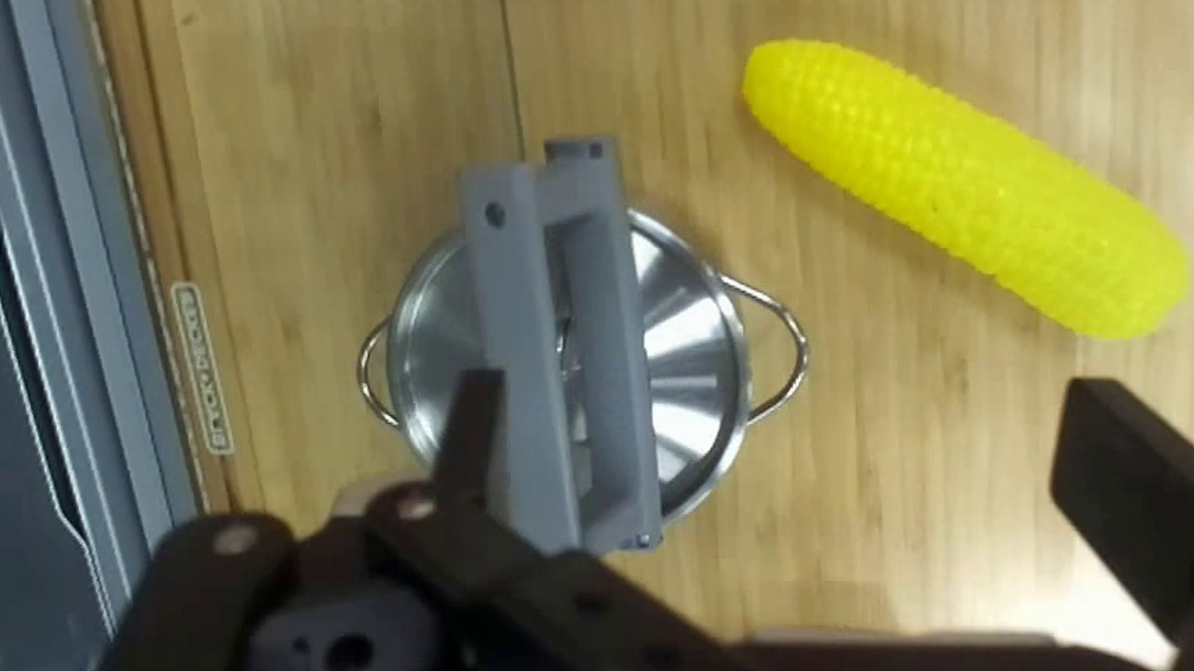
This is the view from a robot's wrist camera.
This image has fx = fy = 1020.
If an object sitting exactly at the photo's centre swapped places with the yellow corn cob at pixel (928, 158), which way would the yellow corn cob at pixel (928, 158) move, left or right? Answer: left
If the yellow corn cob at pixel (928, 158) gets towed away from the middle of the image, which side goes first, right or left? Answer: right
